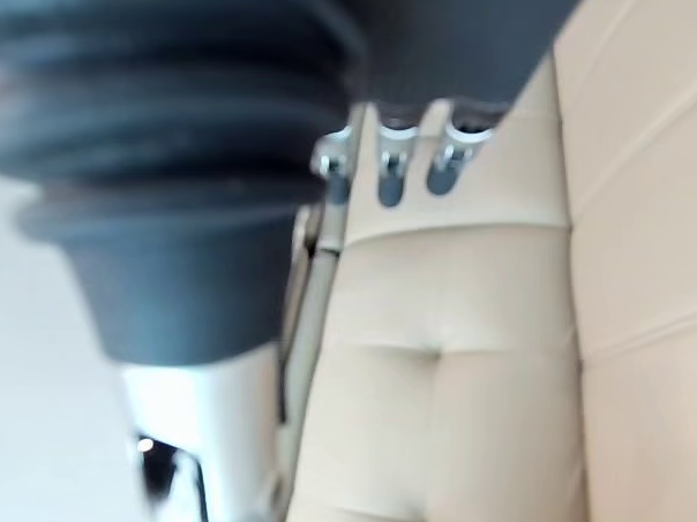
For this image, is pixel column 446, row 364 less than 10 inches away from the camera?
No.
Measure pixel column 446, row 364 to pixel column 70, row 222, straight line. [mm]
494 millimetres.
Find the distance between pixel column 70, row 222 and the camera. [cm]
6.2 centimetres.
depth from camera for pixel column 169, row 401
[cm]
8.5 centimetres.
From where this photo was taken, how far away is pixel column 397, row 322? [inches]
21.8 inches.
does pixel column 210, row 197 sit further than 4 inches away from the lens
No.
